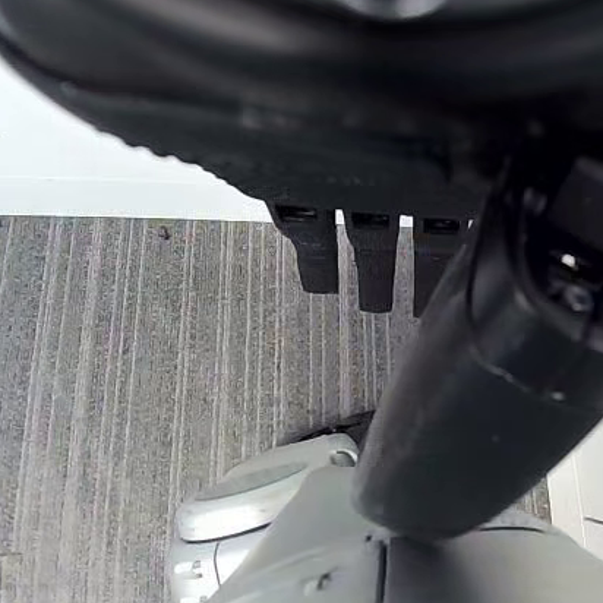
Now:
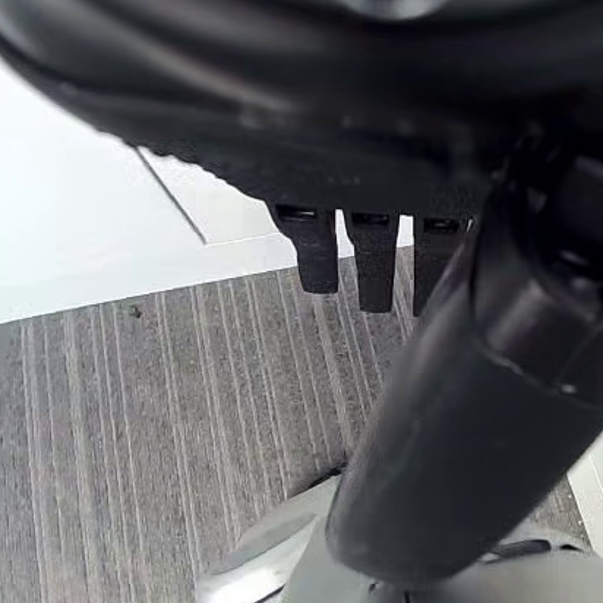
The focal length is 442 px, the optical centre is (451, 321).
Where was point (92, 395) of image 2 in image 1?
[107, 305]
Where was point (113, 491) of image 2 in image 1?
[109, 401]
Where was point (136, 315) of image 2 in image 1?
[165, 237]
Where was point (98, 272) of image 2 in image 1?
[139, 187]
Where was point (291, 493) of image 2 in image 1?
[280, 443]
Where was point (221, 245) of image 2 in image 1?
hidden
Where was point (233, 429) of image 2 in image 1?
[236, 369]
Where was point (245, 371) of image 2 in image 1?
[259, 315]
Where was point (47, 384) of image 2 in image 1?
[66, 284]
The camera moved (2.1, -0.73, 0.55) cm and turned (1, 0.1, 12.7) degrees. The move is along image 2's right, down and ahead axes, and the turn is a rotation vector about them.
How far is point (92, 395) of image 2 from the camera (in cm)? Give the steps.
In image 1: (107, 305)
Lens distortion: small
Corrected for the turn = (107, 305) rotated by (-1, -0.1, -12.7) degrees = (111, 389)
Shift in x = 111 - 92 = 19 px
Pixels from centre = 111 - 451 = -340 px
Depth = (focal length · move right - pixels from centre · move ahead) / shift = (442 · 2.1 - (-340) · 0.55) / 19 = (928.2 - (-187)) / 19 = 1115.2 / 19 = 58.7 cm
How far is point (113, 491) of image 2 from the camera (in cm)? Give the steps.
In image 1: (109, 401)
Lens distortion: small
Corrected for the turn = (109, 401) rotated by (-1, -0.1, -12.7) degrees = (133, 483)
Shift in x = 133 - 113 = 20 px
Pixels from centre = 133 - 451 = -318 px
Depth = (focal length · move right - pixels from centre · move ahead) / shift = (442 · 2.1 - (-318) · 0.55) / 20 = (928.2 - (-174.9)) / 20 = 1103.1 / 20 = 55.2 cm
